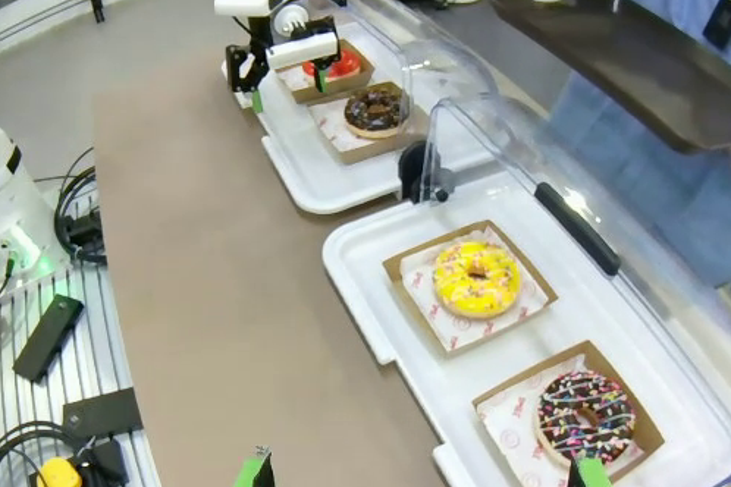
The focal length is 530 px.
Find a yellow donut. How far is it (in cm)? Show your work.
Position in the image: (476, 277)
Edge pixels: (435, 280), (520, 280)
Apparent size = 520 - 435 = 85 px
True size ≈ 9.0 cm
Distance = focal length × true size / apparent size = 530 × 9.0 / 85 = 56.1 cm
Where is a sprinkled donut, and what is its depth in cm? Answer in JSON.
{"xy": [584, 409], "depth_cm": 45.4}
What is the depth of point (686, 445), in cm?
46.7
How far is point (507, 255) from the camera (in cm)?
56.3
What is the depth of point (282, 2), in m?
0.508
